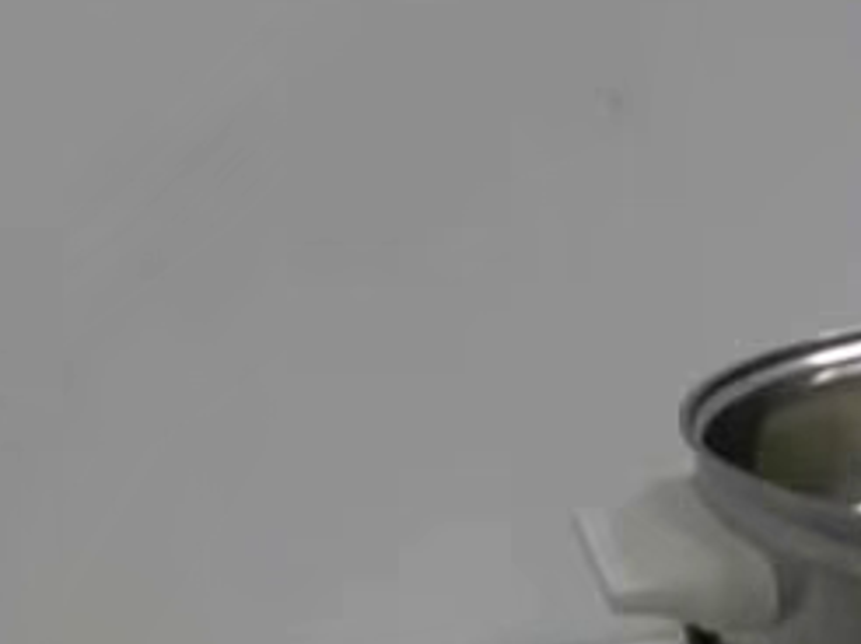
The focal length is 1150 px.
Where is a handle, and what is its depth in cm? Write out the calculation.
Pixel: (680, 568)
Edges: (606, 596), (743, 542)
Apparent size = sqrt((743 - 606)**2 + (596 - 542)**2) = 147 px
True size ~ 4.1 cm
Depth = focal length * true size / apparent size = 1150 * 4.1 / 147 = 32.1 cm
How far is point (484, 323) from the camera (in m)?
0.67
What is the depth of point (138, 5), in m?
0.62
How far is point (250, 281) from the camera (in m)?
0.66
